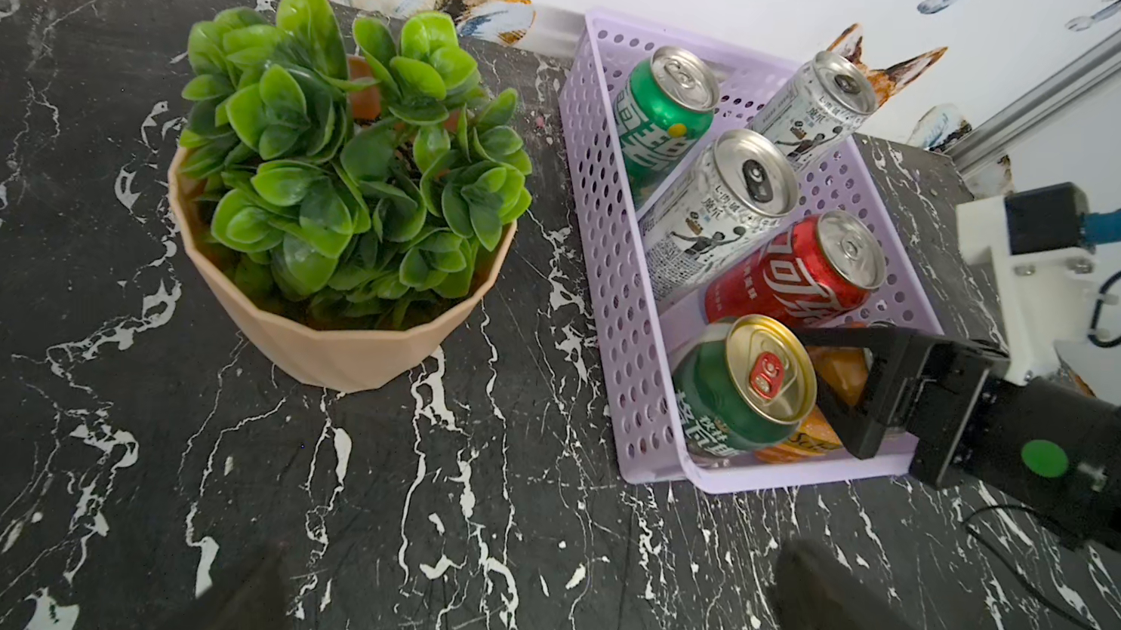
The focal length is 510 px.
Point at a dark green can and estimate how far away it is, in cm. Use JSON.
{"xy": [744, 378], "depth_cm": 25.0}
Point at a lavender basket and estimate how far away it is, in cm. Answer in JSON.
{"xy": [643, 337], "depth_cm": 30.0}
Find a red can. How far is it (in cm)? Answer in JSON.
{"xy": [814, 275], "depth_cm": 31.9}
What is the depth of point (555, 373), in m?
0.344
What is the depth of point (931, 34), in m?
0.540
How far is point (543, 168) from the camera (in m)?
0.420
